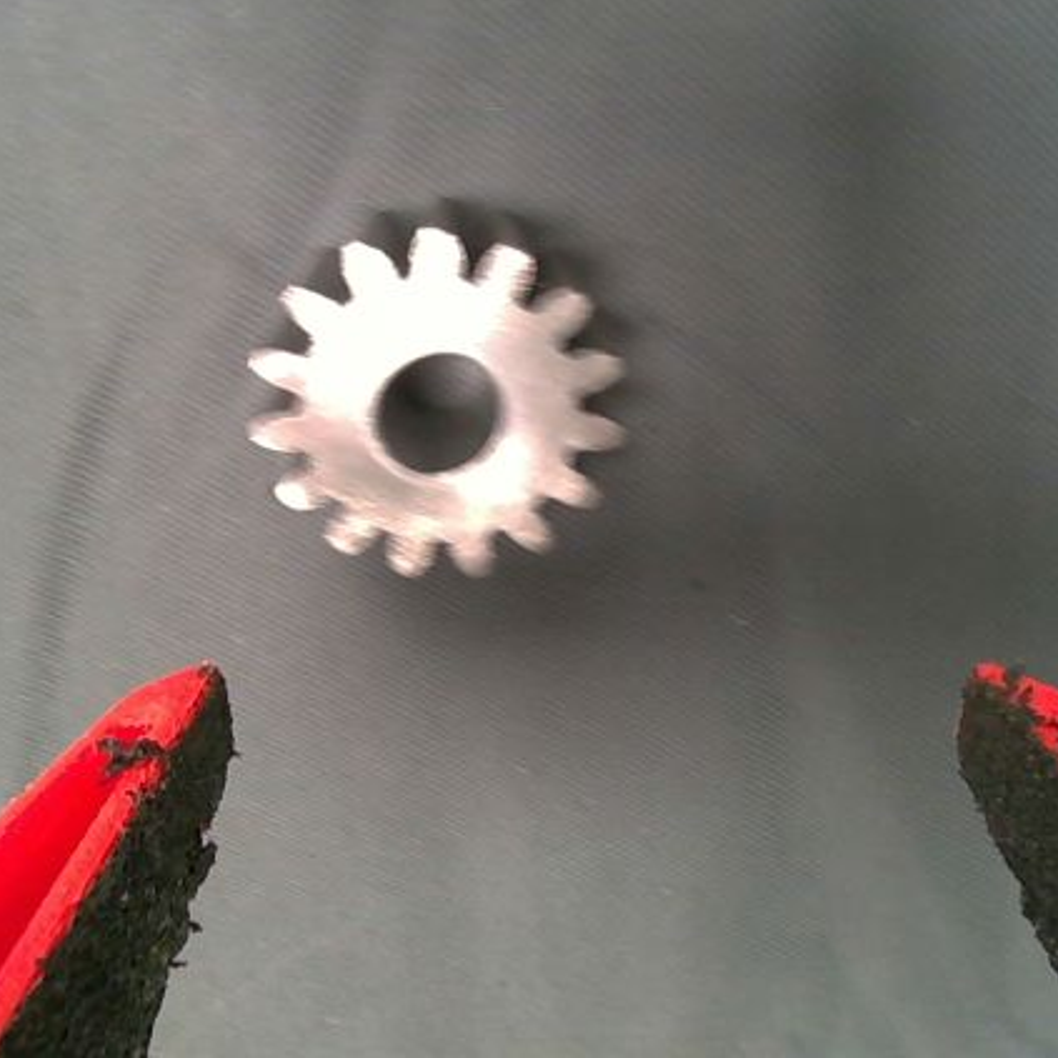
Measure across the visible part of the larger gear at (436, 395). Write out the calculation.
Real size: about 3.8 cm
Edge pixels: (436, 228), (436, 549)
Size in pixels = 549 - 228 = 321 px
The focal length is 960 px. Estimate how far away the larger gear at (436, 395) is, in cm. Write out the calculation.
Depth = focal length * real size / size in pixels = 960 * 3.8 / 321 = 11.4 cm
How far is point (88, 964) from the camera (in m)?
0.067
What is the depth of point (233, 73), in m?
0.117
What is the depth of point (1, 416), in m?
0.131
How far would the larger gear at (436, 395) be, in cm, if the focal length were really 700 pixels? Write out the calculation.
Depth = focal length * real size / size in pixels = 700 * 3.8 / 321 = 8.3 cm
